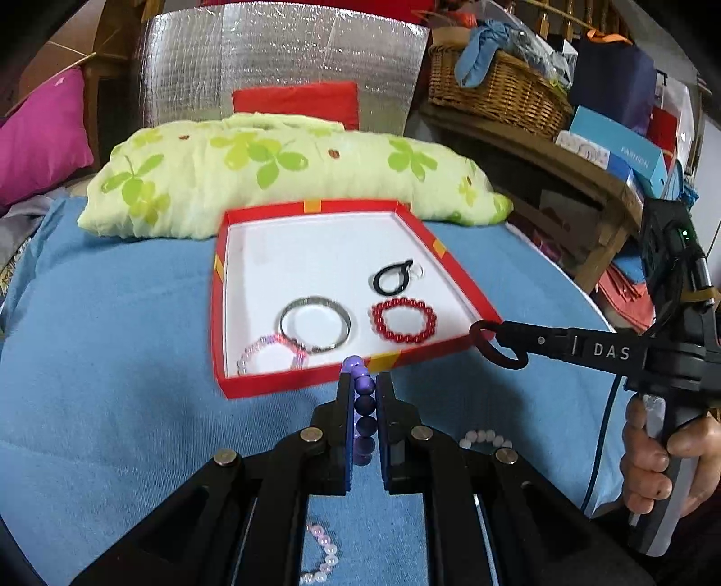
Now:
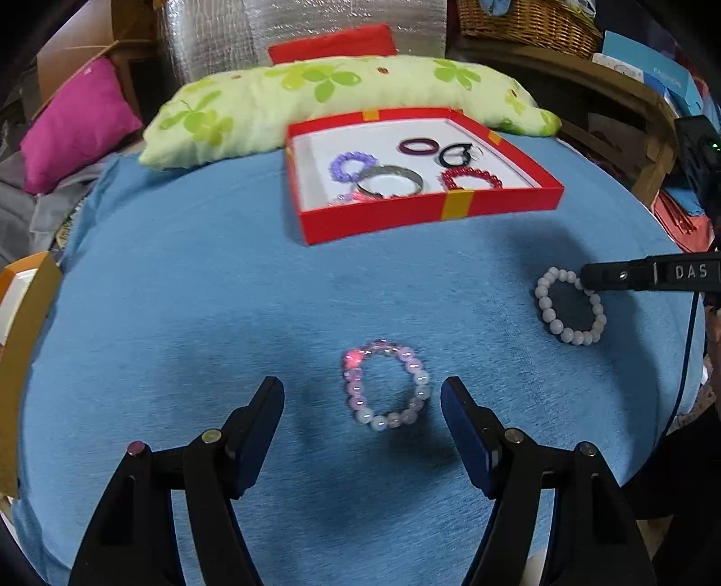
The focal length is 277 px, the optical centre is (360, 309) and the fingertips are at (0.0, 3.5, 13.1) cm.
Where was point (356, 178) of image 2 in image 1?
[281, 314]
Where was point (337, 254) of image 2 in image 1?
[250, 420]
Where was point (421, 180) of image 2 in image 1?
[349, 319]
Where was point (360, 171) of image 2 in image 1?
[286, 306]
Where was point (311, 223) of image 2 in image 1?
[227, 387]
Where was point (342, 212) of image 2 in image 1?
[258, 380]
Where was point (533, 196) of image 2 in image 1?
[466, 346]
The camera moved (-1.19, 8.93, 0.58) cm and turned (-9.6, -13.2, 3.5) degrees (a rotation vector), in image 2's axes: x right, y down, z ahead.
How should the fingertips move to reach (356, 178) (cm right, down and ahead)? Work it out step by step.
Same point in image 1: (281, 314)
Lens distortion: too large to triangulate
Depth ≈ 25.0 cm
Right of the camera ≈ -0.4 cm
Down from the camera ≈ -12.8 cm
Offset = (right, down, depth) - fingertips = (-0.4, -12.8, 25.0) - (0.0, 3.5, 13.1) = (-0.4, -16.3, 11.9) cm
Between the fingers? no
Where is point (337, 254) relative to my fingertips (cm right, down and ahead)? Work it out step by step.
Same point in image 1: (250, 420)
Lens distortion: too large to triangulate
Depth ≈ 19.8 cm
Right of the camera = (x - centre x) * depth / focal length = (337 - 360) * 19.8 / 277 = -1.6 cm
Down from the camera = (y - centre y) * depth / focal length = (254 - 309) * 19.8 / 277 = -3.9 cm
Offset = (right, down, depth) - fingertips = (-1.6, -3.9, 19.8) - (0.0, 3.5, 13.1) = (-1.6, -7.4, 6.7) cm
Between the fingers? no
